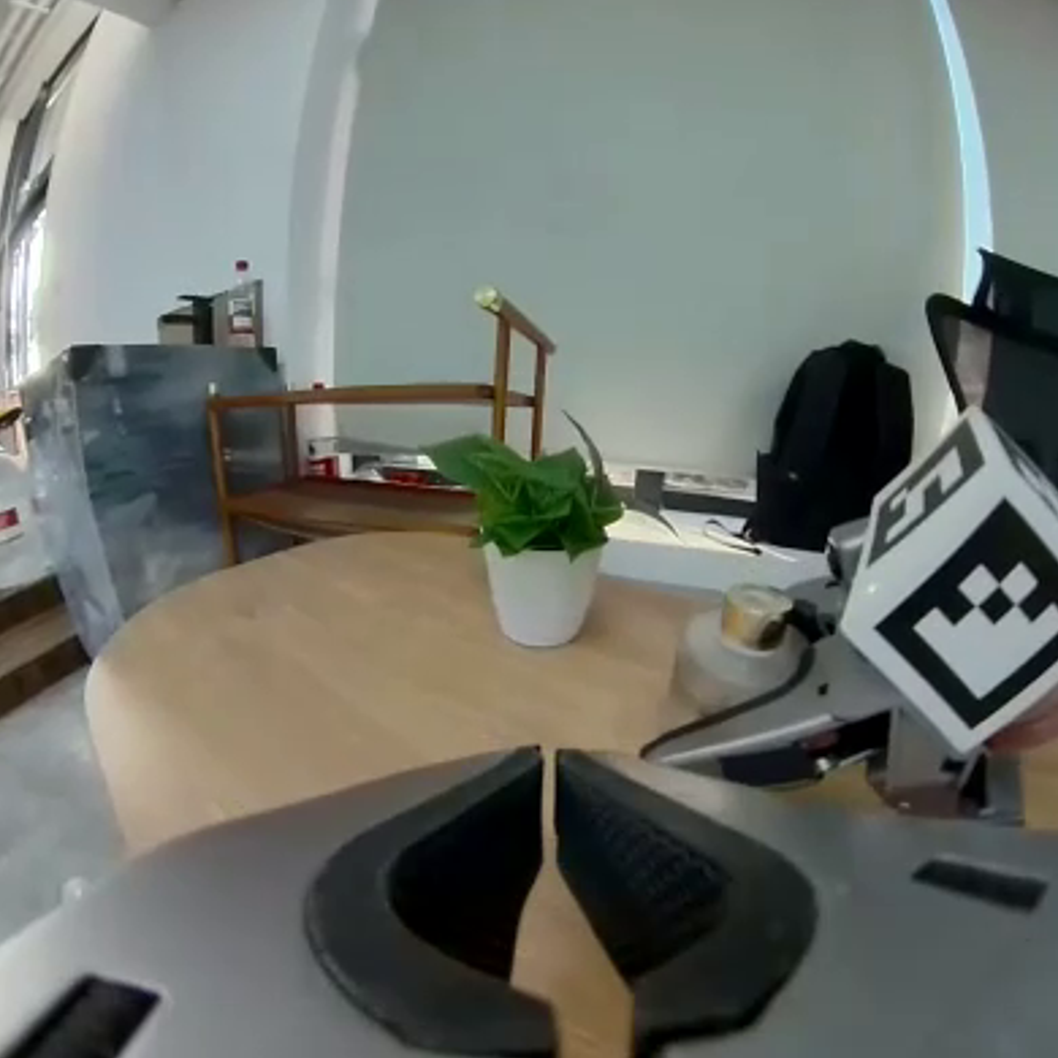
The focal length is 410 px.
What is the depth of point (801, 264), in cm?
78.3
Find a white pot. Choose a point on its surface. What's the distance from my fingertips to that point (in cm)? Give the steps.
Where the fingertips would meet: pixel (576, 736), depth ≈ 11.0 cm
White pot: pixel (543, 590), depth ≈ 32.9 cm
Forward = object depth - fingertip depth = 32.9 - 11.0 = 21.9 cm
Right of the fingertips ≈ -1.2 cm
Down from the fingertips ≈ -1.9 cm
Straight-line distance = √(forward² + right² + down²) = √(21.9² + (-1.2)² + (-1.9)²) = 22.0 cm
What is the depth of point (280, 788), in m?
0.202
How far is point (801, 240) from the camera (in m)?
0.763
